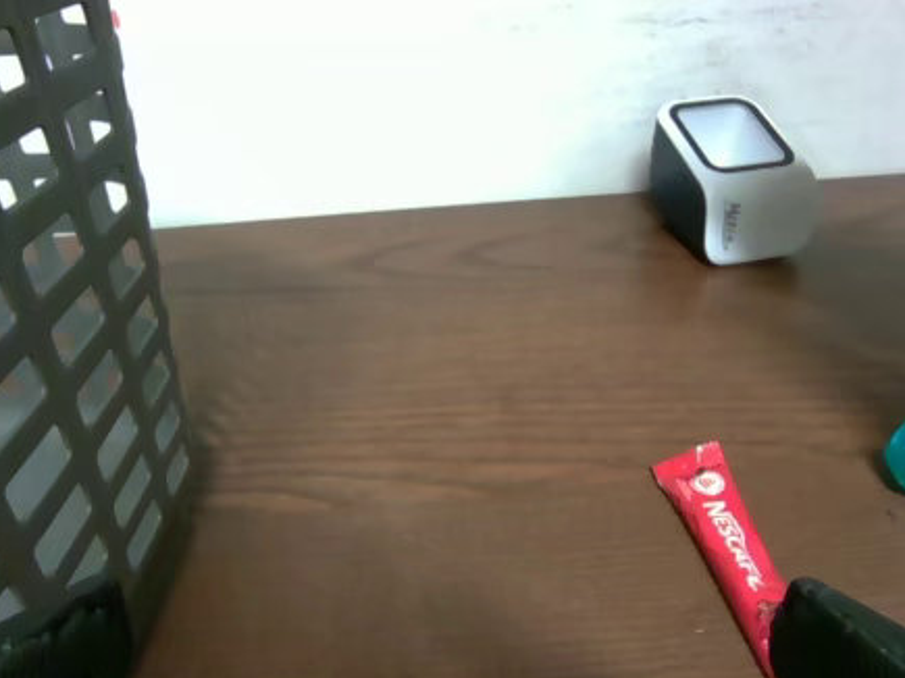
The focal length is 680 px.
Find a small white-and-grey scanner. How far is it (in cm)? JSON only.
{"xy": [733, 177], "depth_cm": 45.3}
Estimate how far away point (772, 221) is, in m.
0.471
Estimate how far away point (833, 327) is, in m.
0.428
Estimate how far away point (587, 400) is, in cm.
38.0
